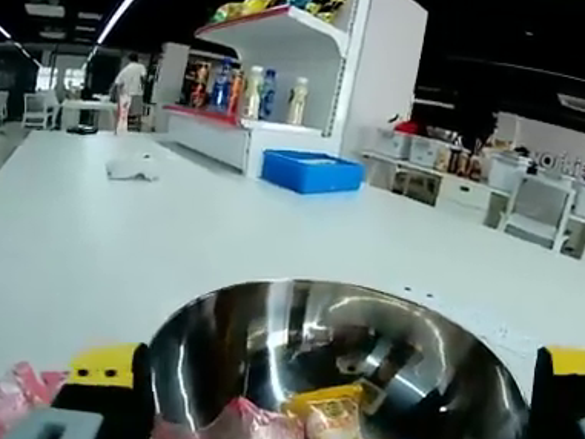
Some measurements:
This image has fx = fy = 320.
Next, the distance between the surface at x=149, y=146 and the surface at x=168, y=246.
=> The distance separating the surface at x=149, y=146 and the surface at x=168, y=246 is roughly 92.1 centimeters.
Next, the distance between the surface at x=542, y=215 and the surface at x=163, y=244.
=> The distance separating the surface at x=542, y=215 and the surface at x=163, y=244 is roughly 218.3 centimeters.
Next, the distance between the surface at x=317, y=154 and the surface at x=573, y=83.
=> The distance separating the surface at x=317, y=154 and the surface at x=573, y=83 is roughly 564.7 centimeters.
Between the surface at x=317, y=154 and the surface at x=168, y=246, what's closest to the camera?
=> The nearer to the camera, of the surface at x=317, y=154 and the surface at x=168, y=246, is the surface at x=168, y=246.
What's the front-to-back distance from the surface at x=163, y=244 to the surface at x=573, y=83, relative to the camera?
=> Relative to the surface at x=163, y=244, the surface at x=573, y=83 is further back by 313.0 centimeters.
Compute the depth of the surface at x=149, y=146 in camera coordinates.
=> The distance from the camera to the surface at x=149, y=146 is 120.3 centimeters.
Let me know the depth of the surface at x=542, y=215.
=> The surface at x=542, y=215 appears at a camera distance of 165.8 centimeters.
